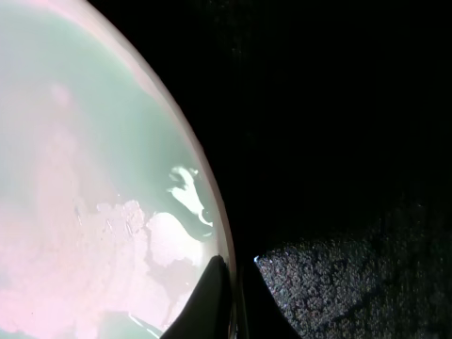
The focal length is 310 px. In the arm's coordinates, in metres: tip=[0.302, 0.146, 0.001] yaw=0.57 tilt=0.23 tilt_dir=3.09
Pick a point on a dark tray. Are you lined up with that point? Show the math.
Dark tray: pixel (379, 141)
Where the gripper would land: (231, 261)
Gap right in the picture ≈ 0.041 m
Gap up in the picture ≈ 0.044 m
Picture right, in the arm's axes = (cos(yaw), sin(yaw)) = (cos(0.57), sin(0.57)) = (0.842, 0.540)
Picture up, in the arm's axes = (-sin(yaw), cos(yaw)) = (-0.540, 0.842)
Move = gap right * picture right + gap up * picture up = 0.041 * (0.842, 0.540) + 0.044 * (-0.540, 0.842) = (0.011, 0.059) m
Goal = tip + move = (0.302, 0.146) + (0.011, 0.059) = (0.313, 0.205) m
Distance to move = sqrt(0.011^2 + 0.059^2) = 0.060 m
Lined up (within 0.02 m)? 0.060 >= 0.02, so no
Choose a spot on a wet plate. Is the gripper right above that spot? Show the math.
Wet plate: pixel (69, 169)
Where the gripper would land: (231, 261)
Gap right in the picture ≈ -0.059 m
Gap up in the picture ≈ 0.029 m
Picture right, in the arm's axes = (cos(yaw), sin(yaw)) = (cos(0.57), sin(0.57)) = (0.842, 0.540)
Picture up, in the arm's axes = (-sin(yaw), cos(yaw)) = (-0.540, 0.842)
Move = gap right * picture right + gap up * picture up = -0.059 * (0.842, 0.540) + 0.029 * (-0.540, 0.842) = (-0.065, -0.007) m
Goal = tip + move = (0.302, 0.146) + (-0.065, -0.007) = (0.237, 0.139) m
Distance to move = sqrt((-0.065)^2 + (-0.007)^2) = 0.065 m
Lined up (within 0.02 m)? 0.065 >= 0.02, so no
